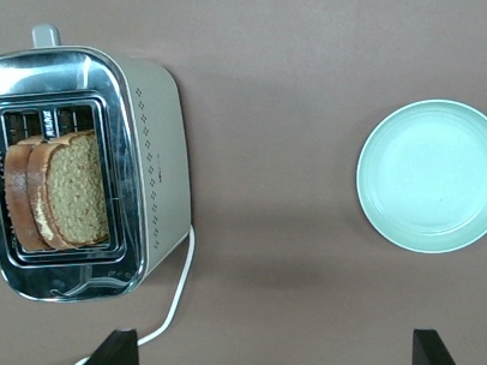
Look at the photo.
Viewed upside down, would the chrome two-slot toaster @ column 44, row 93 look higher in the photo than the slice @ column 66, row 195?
no
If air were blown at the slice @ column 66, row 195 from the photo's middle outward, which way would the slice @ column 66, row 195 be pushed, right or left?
left
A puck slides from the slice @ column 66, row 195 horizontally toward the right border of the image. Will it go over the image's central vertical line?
yes
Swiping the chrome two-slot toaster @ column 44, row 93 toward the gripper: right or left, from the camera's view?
right
